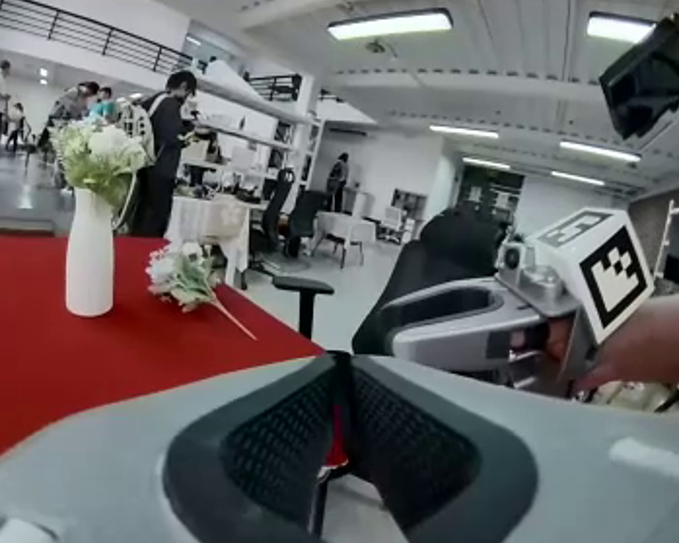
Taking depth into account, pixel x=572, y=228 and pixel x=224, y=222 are 2.37 m apart.
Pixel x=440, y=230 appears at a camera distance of 1.15 m.
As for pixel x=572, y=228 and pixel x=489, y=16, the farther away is pixel x=489, y=16.
